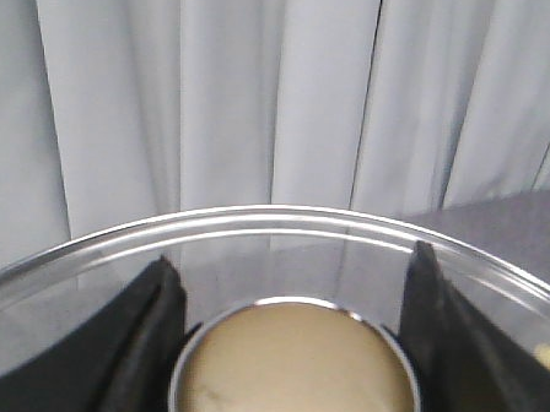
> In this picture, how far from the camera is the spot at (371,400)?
From the lens, the spot at (371,400) is about 9.1 centimeters away.
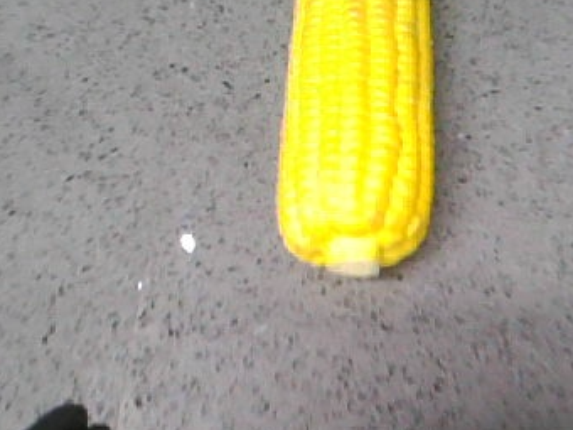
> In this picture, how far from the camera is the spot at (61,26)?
From the lens, the spot at (61,26) is about 32.4 centimeters away.
